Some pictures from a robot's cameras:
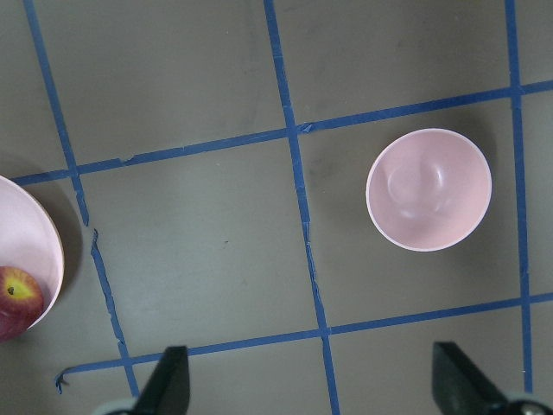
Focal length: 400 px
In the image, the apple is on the left.
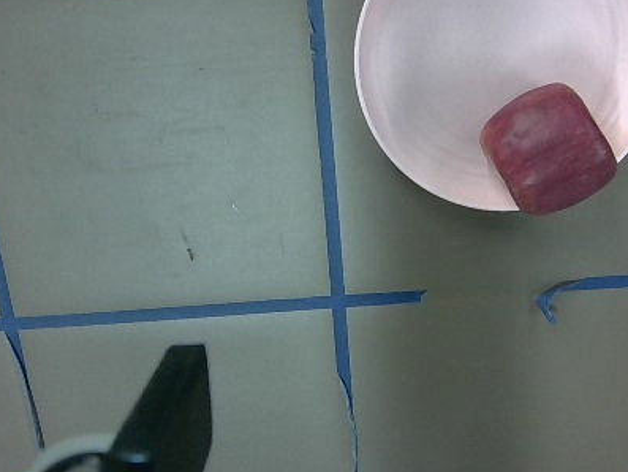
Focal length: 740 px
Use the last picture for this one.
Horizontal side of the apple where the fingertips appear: left
